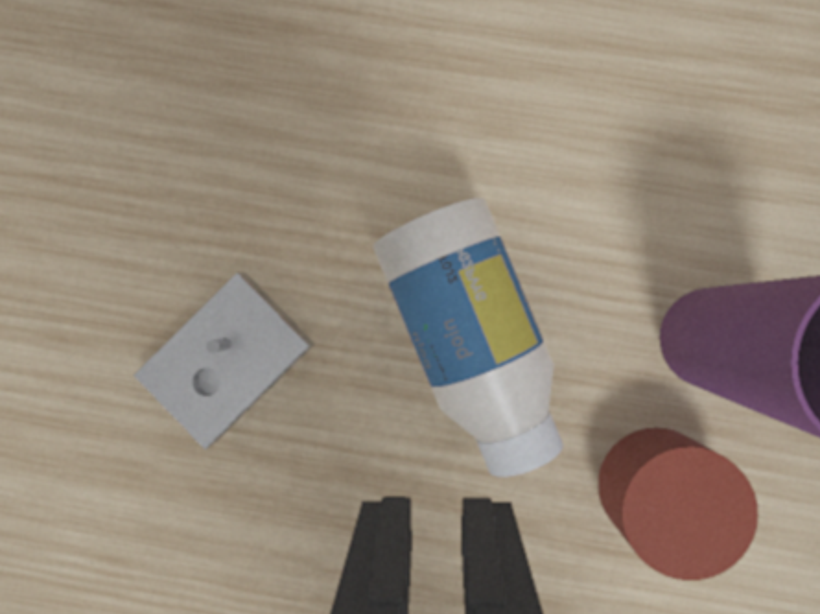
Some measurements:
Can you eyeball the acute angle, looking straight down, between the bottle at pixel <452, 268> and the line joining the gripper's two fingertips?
Around 68 degrees.

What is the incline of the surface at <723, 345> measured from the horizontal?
Around 88 degrees.

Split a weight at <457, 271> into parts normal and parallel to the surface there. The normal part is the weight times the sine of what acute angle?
Around 85 degrees.

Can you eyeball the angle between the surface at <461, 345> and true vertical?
Around 73 degrees.

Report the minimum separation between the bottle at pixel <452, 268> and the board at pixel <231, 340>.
Around 42 mm.

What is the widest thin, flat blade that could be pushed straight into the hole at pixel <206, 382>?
Around 12 mm.

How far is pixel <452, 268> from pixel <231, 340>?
Around 101 mm.

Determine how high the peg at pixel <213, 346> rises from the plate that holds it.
Around 11 mm.

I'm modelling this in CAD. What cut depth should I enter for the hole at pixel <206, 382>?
Around 6 mm.

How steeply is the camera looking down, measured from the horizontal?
Around 87 degrees.

